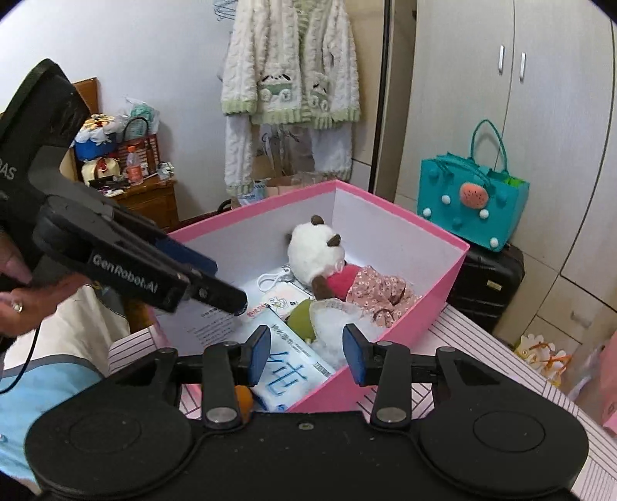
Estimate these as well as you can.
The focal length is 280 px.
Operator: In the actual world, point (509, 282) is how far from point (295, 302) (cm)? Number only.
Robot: 68.2
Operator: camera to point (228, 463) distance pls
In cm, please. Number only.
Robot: 4.2
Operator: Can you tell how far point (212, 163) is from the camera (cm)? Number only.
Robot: 149.8
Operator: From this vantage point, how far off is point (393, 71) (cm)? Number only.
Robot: 92.7
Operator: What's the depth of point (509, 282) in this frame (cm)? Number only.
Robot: 66.5
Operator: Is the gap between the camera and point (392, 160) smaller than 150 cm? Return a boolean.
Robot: True
